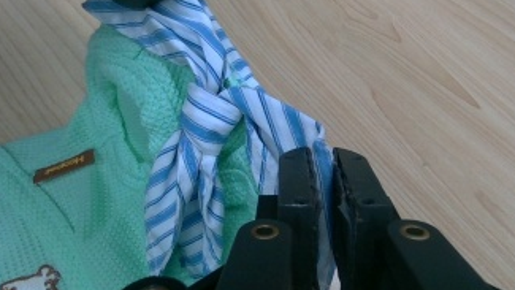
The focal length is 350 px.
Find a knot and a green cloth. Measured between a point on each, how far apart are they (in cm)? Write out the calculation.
Knot: pixel (211, 118), depth ~ 9.7 cm
Green cloth: pixel (53, 233), depth ~ 17.3 cm
Offset across the image ~ 11.0 cm
Depth offset = 17.3 - 9.7 = 7.6 cm
Distance = sqrt(offset across the image**2 + depth offset**2) = sqrt(11.0**2 + 7.6**2) = 13.4 cm
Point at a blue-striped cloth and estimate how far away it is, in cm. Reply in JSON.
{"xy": [176, 29], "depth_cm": 12.4}
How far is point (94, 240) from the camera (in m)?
0.174
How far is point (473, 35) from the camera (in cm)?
26.0
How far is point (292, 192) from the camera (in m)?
0.076
